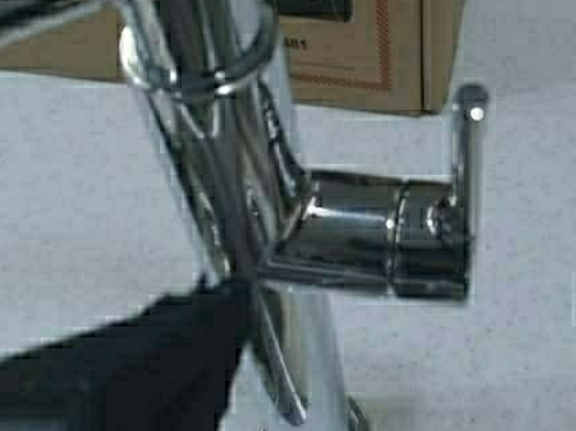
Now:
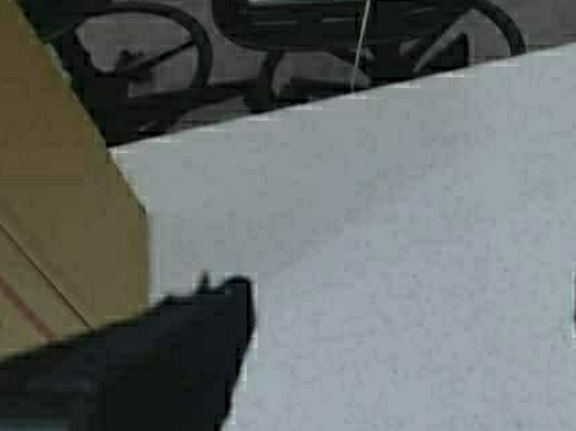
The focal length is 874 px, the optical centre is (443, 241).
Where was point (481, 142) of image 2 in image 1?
out of view
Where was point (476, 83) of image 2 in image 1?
out of view
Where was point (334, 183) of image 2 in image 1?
out of view
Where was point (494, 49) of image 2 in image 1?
out of view
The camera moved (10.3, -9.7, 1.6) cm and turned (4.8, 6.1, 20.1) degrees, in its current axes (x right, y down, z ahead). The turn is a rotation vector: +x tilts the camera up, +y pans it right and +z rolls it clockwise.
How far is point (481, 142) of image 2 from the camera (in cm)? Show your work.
In image 1: out of view, so can't triangulate
Depth ≈ 60.5 cm
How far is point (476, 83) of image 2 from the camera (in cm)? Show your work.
In image 1: out of view, so can't triangulate
Depth ≈ 64.0 cm
